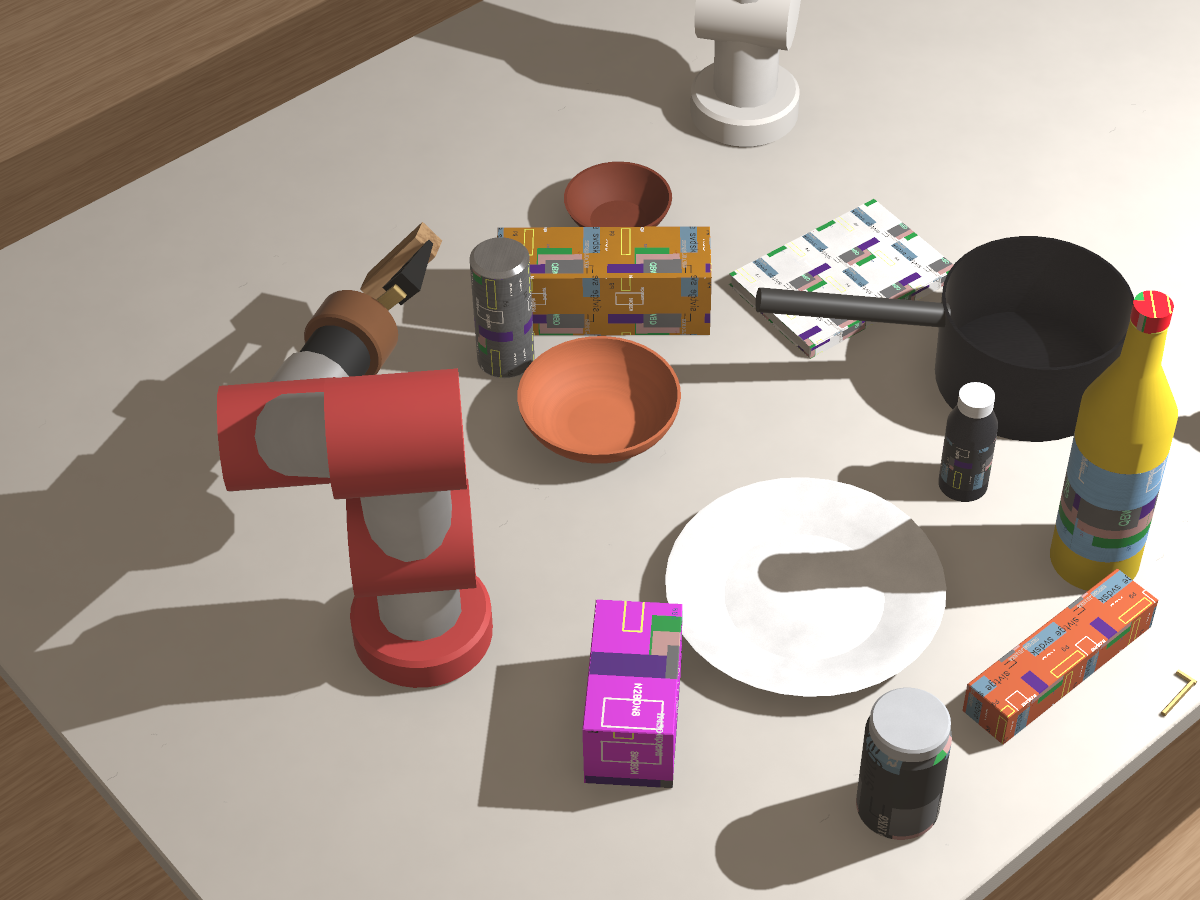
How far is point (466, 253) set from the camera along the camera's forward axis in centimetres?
219.7

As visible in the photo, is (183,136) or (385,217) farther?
(183,136)

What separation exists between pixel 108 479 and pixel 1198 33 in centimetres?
123.8

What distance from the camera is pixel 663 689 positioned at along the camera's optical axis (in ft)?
5.756

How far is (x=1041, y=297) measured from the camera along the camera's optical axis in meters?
2.110

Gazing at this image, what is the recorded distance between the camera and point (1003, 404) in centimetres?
199.4

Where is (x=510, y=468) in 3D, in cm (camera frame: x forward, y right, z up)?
(200.9, -7.9, -1.6)

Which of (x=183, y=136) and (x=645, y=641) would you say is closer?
(x=645, y=641)

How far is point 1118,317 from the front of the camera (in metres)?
2.044

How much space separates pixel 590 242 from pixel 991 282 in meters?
0.372

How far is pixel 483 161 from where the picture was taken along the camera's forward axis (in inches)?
90.07

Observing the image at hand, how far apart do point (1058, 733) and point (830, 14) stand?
3.106 ft

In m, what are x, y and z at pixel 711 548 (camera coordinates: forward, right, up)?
(1.929, 0.095, -0.084)

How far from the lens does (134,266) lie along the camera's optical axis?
2191mm

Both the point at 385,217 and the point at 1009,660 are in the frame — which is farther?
the point at 385,217

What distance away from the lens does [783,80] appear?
2.312 meters

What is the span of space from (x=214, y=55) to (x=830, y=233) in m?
1.642
